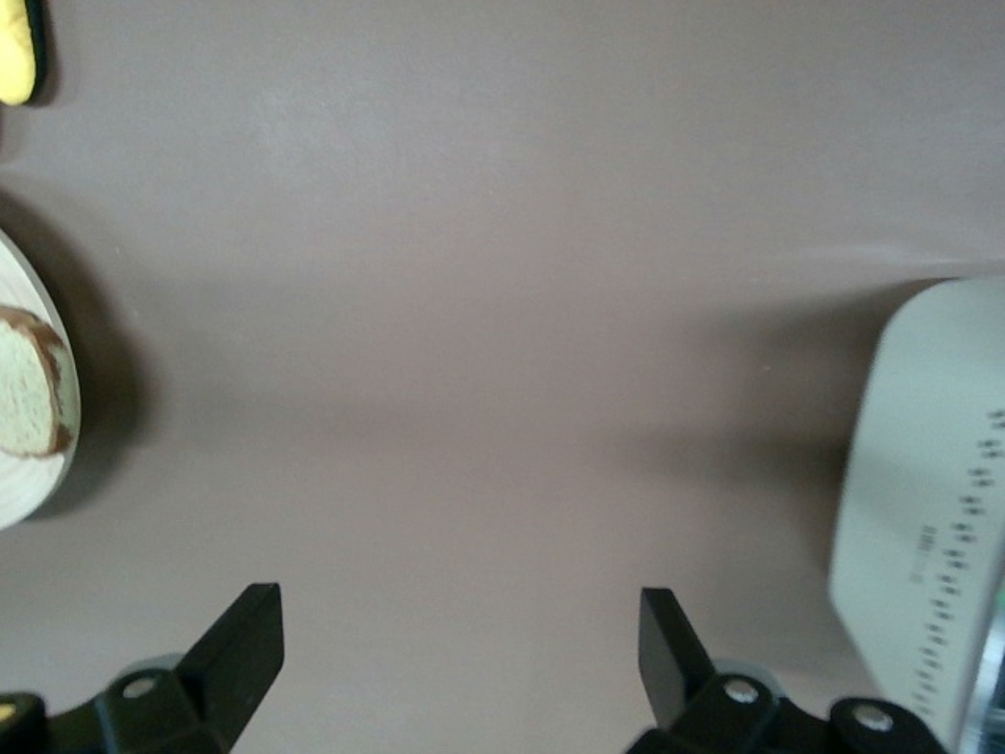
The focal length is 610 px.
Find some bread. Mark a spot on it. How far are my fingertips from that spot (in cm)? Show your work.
Where the fingertips would meet: pixel (466, 600), depth ≈ 16.4 cm
Bread: pixel (40, 409), depth ≈ 42.9 cm
Forward = object depth − fingertip depth = 42.9 − 16.4 = 26.5 cm
Right of the fingertips ≈ -32.2 cm
Down from the fingertips ≈ -3.9 cm
Straight-line distance = √(forward² + right² + down²) = √(26.5² + (-32.2)² + (-3.9)²) = 41.9 cm
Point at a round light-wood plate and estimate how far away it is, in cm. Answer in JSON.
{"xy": [29, 479], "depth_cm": 47.4}
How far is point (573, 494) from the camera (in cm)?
44.7
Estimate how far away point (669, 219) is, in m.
0.38
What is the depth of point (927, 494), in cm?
29.5
